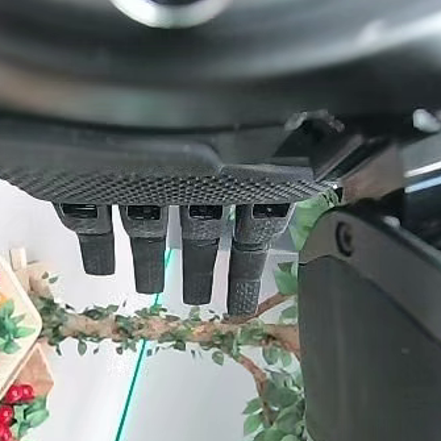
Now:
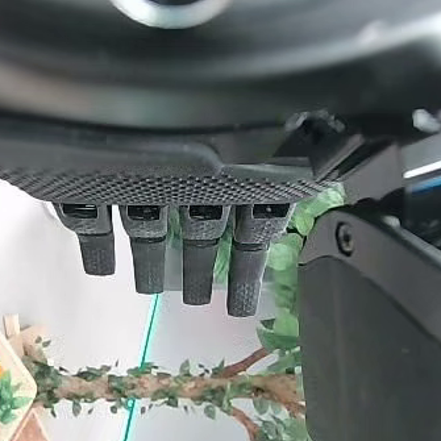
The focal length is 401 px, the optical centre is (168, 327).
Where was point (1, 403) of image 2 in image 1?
[5, 332]
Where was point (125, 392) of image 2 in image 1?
[132, 333]
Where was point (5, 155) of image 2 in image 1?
on the gripper
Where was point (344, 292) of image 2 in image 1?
on the gripper
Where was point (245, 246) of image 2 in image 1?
on the gripper
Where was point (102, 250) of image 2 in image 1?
on the gripper
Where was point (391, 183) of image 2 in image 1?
on the gripper
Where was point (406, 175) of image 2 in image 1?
on the gripper
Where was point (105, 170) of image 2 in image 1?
on the gripper
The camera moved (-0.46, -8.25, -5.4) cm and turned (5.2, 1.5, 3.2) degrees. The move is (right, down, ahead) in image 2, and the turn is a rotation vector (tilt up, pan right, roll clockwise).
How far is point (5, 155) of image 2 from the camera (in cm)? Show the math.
Match in image 1: it moves with the camera, so can't triangulate
Depth: about 6.3 cm
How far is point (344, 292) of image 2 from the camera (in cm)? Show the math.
Match in image 1: it moves with the camera, so can't triangulate
Depth: about 7.7 cm
